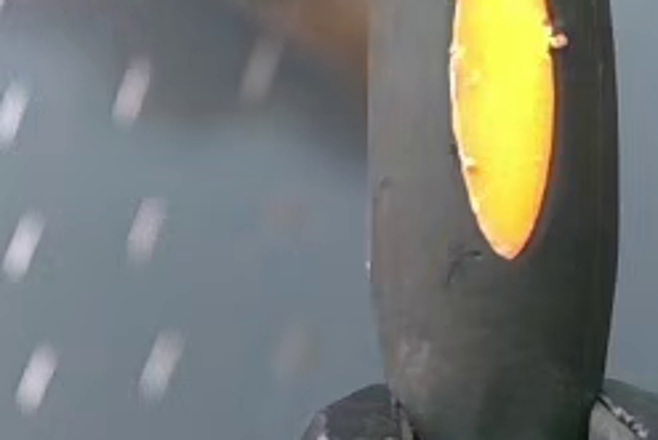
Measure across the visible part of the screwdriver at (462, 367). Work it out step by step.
Physical span ≈ 1.9 cm
Edges: (384, 367), (603, 367)
Apparent span = 603 − 384 = 219 px
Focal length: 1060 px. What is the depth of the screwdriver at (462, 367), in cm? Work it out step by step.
Depth = focal length × physical span ÷ apparent span = 1060 × 1.9 ÷ 219 = 9.2 cm
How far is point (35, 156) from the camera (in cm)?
18.6
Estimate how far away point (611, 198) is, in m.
0.094
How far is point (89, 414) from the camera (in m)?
0.186
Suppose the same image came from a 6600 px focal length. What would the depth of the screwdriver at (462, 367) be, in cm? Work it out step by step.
Depth = focal length × physical span ÷ apparent span = 6600 × 1.9 ÷ 219 = 57.3 cm
